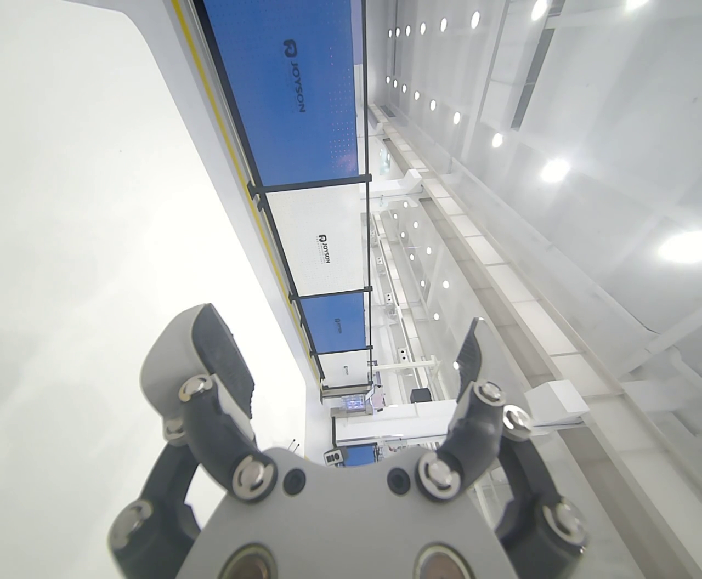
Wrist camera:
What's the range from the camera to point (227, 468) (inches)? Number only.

2.5

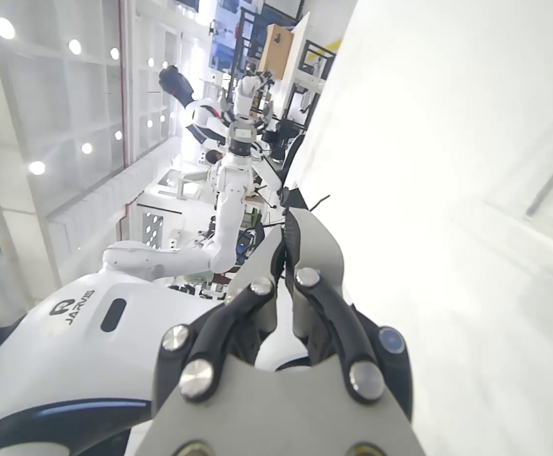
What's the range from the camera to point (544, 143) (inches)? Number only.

6.1

